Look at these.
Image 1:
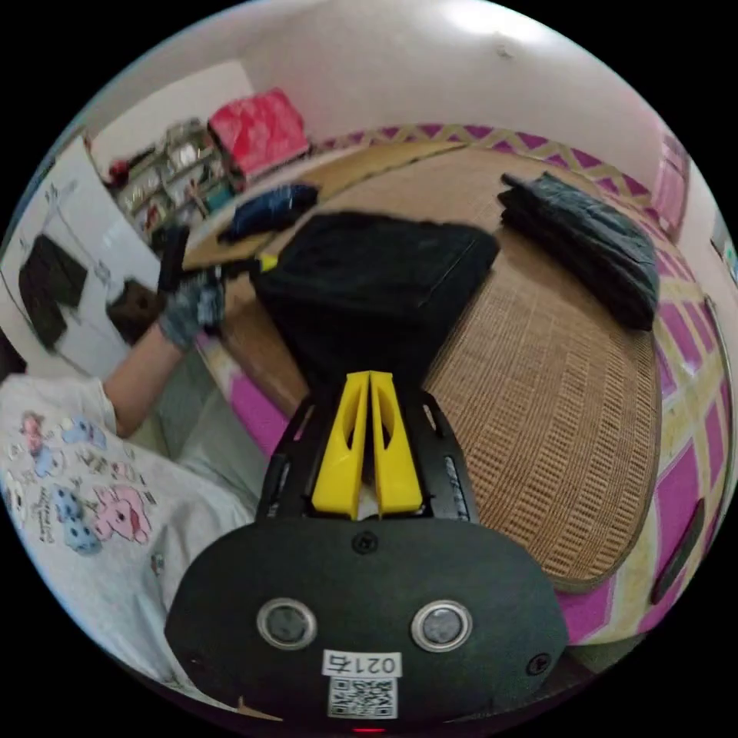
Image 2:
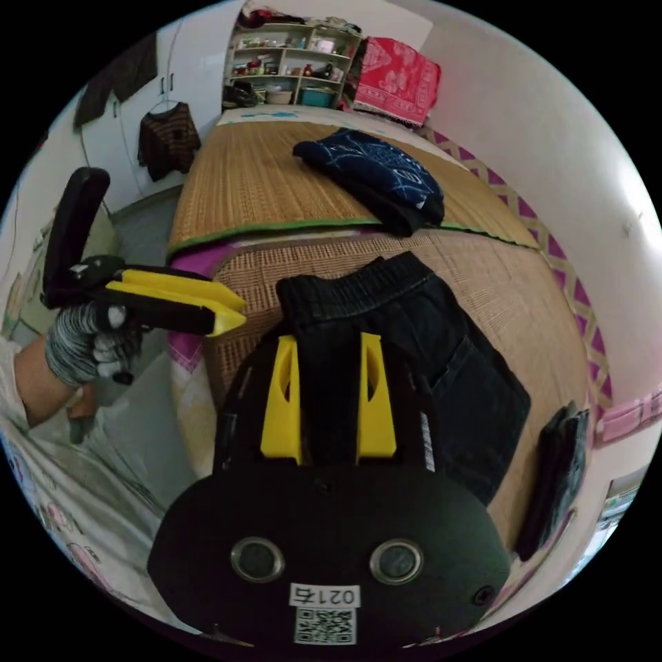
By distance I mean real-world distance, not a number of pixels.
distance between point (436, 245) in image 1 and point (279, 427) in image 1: 34.2 centimetres
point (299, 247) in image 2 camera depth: 25.5 centimetres
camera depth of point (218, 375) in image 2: 17.8 centimetres
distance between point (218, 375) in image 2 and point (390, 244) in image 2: 31.8 centimetres
